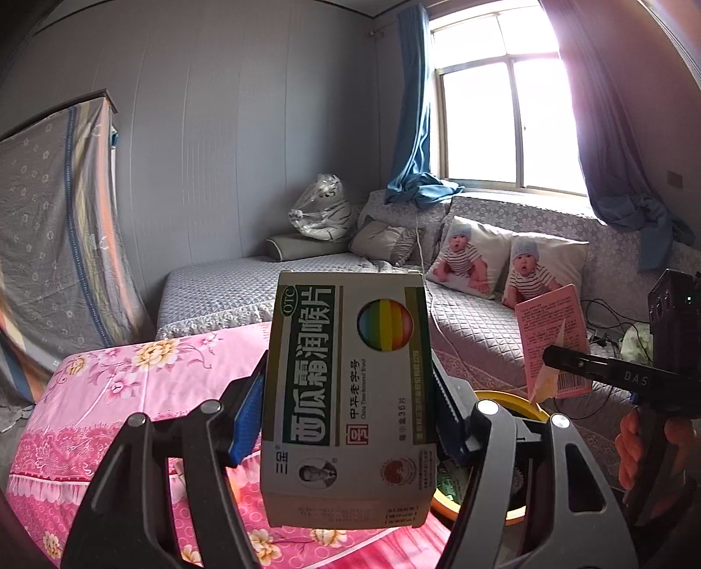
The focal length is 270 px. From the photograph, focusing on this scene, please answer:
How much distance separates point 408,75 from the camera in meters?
1.589

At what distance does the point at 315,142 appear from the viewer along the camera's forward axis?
2.014 meters

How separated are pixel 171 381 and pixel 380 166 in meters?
2.501

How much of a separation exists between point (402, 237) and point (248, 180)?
1.194m

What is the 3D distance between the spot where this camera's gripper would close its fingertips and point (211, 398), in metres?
0.399

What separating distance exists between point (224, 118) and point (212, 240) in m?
0.920

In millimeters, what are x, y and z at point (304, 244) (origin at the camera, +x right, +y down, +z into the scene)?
(-329, -289, 1890)

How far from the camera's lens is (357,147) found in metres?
2.241

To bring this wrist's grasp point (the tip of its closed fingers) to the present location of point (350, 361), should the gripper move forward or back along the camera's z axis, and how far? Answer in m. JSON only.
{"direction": "back", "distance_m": 0.030}

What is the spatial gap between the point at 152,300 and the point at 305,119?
72.86 inches

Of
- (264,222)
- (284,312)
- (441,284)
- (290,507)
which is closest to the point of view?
(290,507)

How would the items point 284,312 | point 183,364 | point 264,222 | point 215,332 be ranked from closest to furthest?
1. point 284,312
2. point 183,364
3. point 215,332
4. point 264,222

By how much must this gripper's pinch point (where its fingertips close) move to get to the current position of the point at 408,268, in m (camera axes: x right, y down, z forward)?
(0.350, -0.132, 1.478)

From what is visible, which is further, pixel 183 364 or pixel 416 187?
pixel 416 187

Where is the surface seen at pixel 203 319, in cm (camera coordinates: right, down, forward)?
(-57.9, 13.7, 94.1)

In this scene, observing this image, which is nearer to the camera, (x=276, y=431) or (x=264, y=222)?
(x=276, y=431)

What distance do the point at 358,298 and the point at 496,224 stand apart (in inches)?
58.05

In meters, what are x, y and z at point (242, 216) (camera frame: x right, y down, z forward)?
(-0.803, -0.505, 1.858)

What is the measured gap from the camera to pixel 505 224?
1.266 m

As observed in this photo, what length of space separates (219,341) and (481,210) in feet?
4.822

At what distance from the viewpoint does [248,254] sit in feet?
6.422

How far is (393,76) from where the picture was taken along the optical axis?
1985 millimetres

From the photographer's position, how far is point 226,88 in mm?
1448

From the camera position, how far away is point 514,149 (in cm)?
149.1

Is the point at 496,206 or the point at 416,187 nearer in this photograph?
the point at 496,206

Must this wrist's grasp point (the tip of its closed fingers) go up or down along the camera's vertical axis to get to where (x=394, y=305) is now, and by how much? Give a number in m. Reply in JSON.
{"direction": "up", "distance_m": 0.026}

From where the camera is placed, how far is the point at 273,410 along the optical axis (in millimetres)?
91
